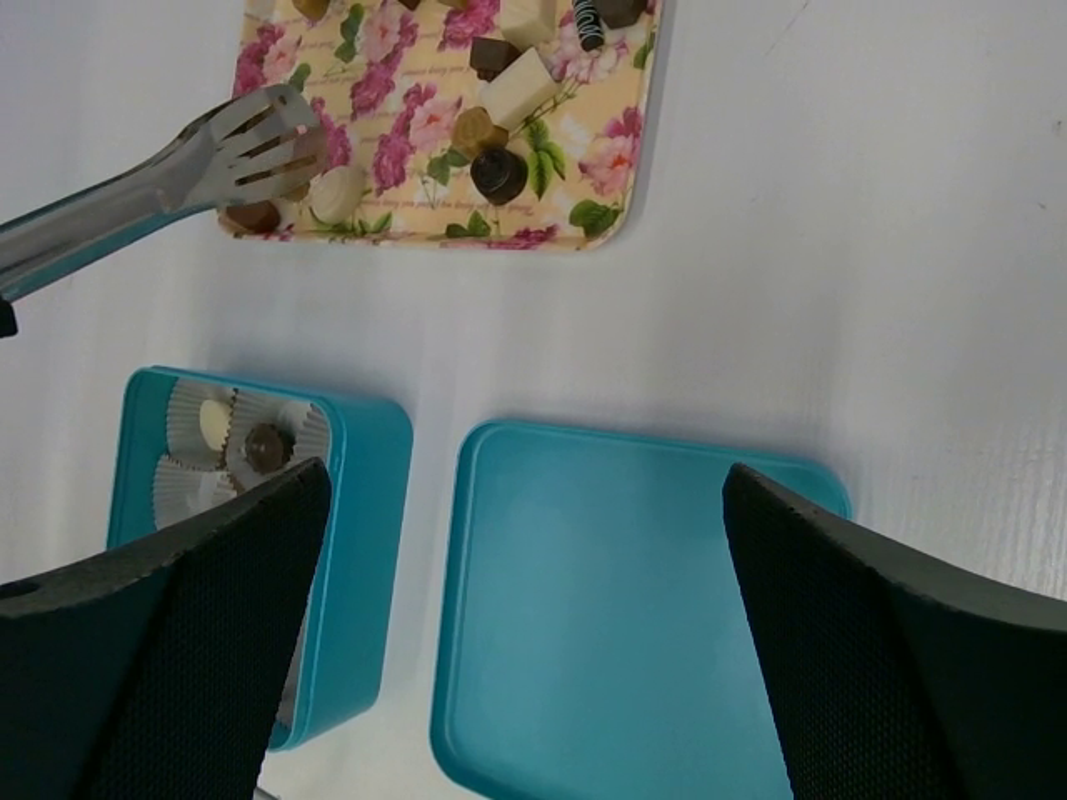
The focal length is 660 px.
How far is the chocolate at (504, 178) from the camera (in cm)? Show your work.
True size ≈ 2.8 cm
Endpoints: (480, 154), (519, 193)
Apparent size = √((519 - 480)² + (193 - 154)²) = 55 px
Distance = focal length × true size / apparent size = 660 × 2.8 / 55 = 33.6 cm
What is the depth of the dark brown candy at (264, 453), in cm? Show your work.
True size ≈ 3.0 cm
Endpoints: (255, 471), (278, 429)
Apparent size = √((278 - 255)² + (471 - 429)²) = 48 px
Distance = focal length × true size / apparent size = 660 × 3.0 / 48 = 41.2 cm
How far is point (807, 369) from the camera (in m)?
0.268
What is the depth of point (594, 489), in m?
0.311
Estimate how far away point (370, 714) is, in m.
0.370
